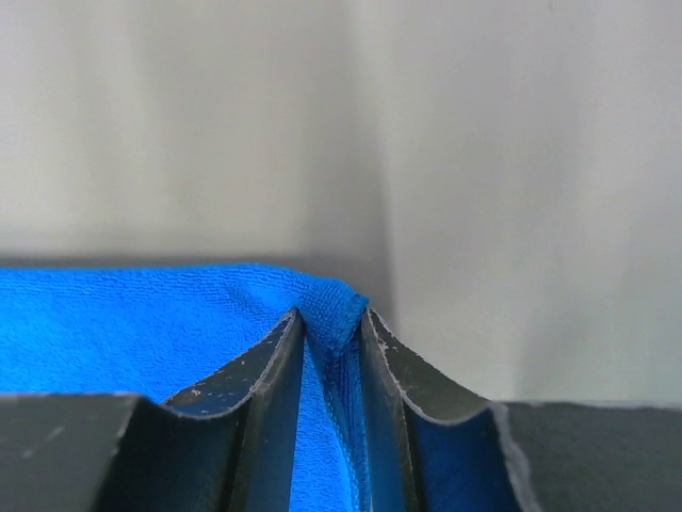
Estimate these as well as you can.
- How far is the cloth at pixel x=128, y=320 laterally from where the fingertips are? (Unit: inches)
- It's 3.0in to the left.
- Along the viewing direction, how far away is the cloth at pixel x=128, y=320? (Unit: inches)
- 6.2in, roughly.
